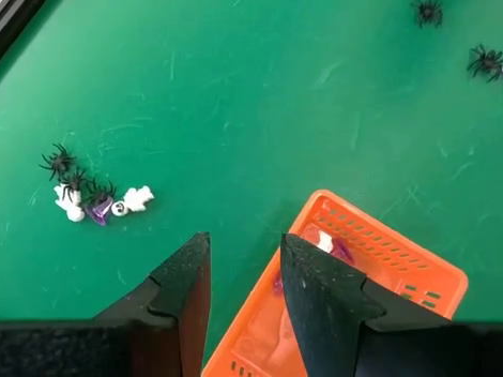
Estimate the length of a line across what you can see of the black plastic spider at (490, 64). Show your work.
True size ≈ 2.3 cm
Endpoints: (474, 60), (501, 68)
Apparent size = √((501 − 474)² + (68 − 60)²) = 28 px
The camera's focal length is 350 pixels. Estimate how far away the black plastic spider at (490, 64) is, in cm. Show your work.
Depth = focal length × true size ÷ apparent size = 350 × 2.3 ÷ 28 = 28.7 cm
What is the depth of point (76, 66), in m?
0.32
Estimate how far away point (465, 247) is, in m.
0.28
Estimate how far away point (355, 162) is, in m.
0.29
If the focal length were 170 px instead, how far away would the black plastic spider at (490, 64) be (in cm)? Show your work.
Depth = focal length × true size ÷ apparent size = 170 × 2.3 ÷ 28 = 14.0 cm
